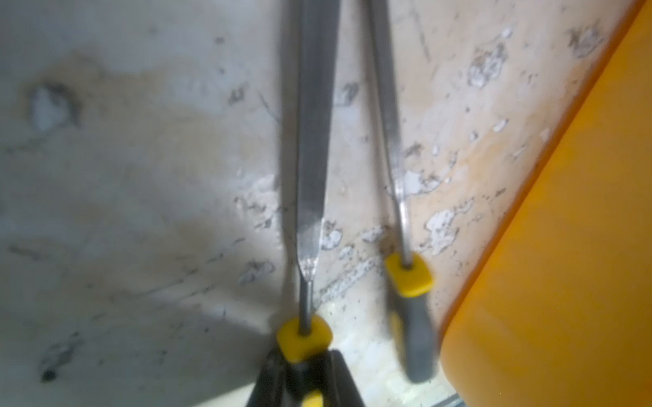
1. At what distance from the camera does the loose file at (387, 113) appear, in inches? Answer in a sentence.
From the viewpoint of this photo, the loose file at (387, 113) is 2.6 in away.
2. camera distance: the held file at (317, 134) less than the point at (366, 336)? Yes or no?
yes
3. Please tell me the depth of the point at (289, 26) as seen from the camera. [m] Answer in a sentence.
Along the camera's viewing axis, the point at (289, 26) is 0.050 m out.
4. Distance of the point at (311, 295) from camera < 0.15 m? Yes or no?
yes
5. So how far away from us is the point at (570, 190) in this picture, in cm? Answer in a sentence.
Looking through the camera, the point at (570, 190) is about 10.7 cm away.
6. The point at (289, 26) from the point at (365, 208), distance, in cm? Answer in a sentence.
The vector from the point at (289, 26) to the point at (365, 208) has a length of 4.6 cm.
